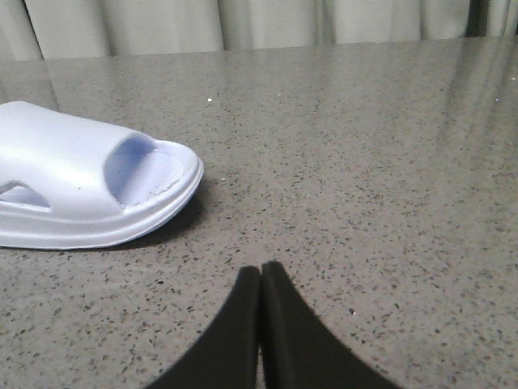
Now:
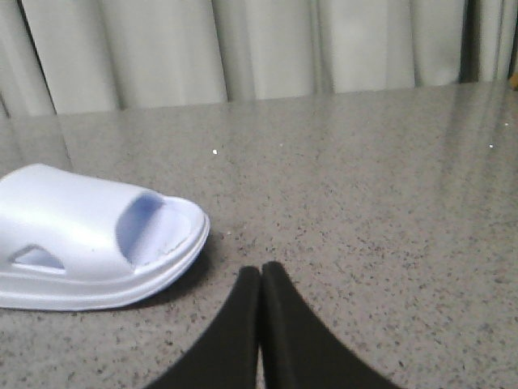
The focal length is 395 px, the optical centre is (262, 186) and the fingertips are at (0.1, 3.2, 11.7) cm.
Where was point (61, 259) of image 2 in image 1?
[47, 197]
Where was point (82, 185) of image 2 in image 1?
[68, 124]
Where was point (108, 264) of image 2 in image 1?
[96, 203]
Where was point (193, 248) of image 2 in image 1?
[186, 190]
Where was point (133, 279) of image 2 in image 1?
[123, 220]
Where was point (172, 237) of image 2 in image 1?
[164, 179]
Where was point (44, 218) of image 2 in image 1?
[27, 154]
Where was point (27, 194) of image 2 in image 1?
[8, 130]
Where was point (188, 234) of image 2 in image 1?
[180, 176]
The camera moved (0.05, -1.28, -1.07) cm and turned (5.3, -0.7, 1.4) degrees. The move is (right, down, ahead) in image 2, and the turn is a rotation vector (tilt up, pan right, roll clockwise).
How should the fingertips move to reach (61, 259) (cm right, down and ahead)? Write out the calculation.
Same point in image 1: (47, 197)
Lens distortion: small
Corrected for the turn = (47, 197) rotated by (-5.3, 0.7, -1.4) degrees = (52, 239)
Shift in y = 239 - 259 = -20 px
Pixels from centre = 239 - 186 = 53 px
Depth = (focal length · move down - pixels from centre · move ahead) / shift = (395 · (-1.28) - 53 · (-1.07)) / (-20) = (-505.6 - (-56.71)) / (-20) = -448.89 / (-20) = 22.4 cm
Right of the camera ≈ -11.2 cm
Down from the camera ≈ 4.1 cm
Offset = (right, down, depth) - fingertips = (-11.2, 4.1, 22.4) - (0.1, 3.2, 11.7) = (-11.3, 0.9, 10.7) cm
If I closed now, would that point be between the fingertips? no
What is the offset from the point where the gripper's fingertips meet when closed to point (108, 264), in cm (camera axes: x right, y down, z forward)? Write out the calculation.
Same point in image 1: (96, 203)
Lens distortion: small
Corrected for the turn = (96, 203) rotated by (-5.3, 0.7, -1.4) degrees = (101, 244)
Shift in y = 244 - 264 = -20 px
Pixels from centre = 244 - 186 = 58 px
Depth = (focal length · move down - pixels from centre · move ahead) / shift = (395 · (-1.28) - 58 · (-1.07)) / (-20) = (-505.6 - (-62.06)) / (-20) = -443.54 / (-20) = 22.2 cm
Right of the camera ≈ -8.5 cm
Down from the camera ≈ 4.4 cm
Offset = (right, down, depth) - fingertips = (-8.5, 4.4, 22.2) - (0.1, 3.2, 11.7) = (-8.6, 1.2, 10.5) cm
If I closed now, would that point be between the fingertips? no
